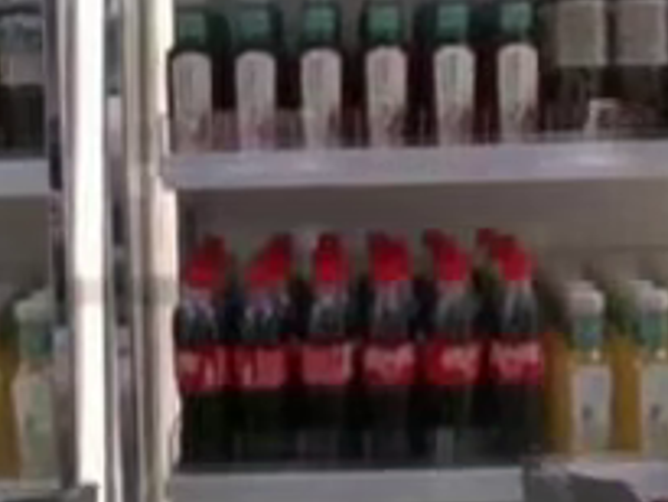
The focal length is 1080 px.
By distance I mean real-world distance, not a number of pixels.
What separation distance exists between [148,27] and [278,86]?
0.162 m

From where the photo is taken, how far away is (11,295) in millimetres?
1294

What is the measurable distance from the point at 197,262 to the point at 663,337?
521mm

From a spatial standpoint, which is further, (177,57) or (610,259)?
(610,259)

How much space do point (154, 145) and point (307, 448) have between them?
0.378m

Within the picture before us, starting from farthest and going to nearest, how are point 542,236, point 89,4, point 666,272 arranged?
point 542,236
point 666,272
point 89,4

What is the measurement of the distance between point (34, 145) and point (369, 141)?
0.384 meters

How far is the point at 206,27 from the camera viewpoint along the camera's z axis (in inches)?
48.03

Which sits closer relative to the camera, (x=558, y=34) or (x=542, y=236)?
(x=558, y=34)

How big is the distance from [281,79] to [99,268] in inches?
12.58

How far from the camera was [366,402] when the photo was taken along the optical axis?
1212 mm

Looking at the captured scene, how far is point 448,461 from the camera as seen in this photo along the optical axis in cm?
120.2

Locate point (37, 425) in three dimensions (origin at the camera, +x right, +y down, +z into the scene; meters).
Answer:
(-0.332, 0.194, 1.192)

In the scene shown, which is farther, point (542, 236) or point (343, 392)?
point (542, 236)

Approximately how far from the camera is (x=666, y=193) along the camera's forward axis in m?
1.527

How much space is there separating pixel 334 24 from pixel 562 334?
43.0cm

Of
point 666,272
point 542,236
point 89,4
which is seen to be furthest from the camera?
point 542,236

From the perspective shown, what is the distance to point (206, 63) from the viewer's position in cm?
120.6

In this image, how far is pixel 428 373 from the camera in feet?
3.936

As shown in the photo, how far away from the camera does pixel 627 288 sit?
1.240 m

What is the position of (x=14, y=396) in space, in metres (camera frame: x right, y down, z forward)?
(-0.359, 0.162, 1.195)

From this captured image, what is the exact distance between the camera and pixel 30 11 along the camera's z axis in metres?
1.231

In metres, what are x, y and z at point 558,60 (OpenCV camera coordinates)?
(0.249, -0.212, 1.219)
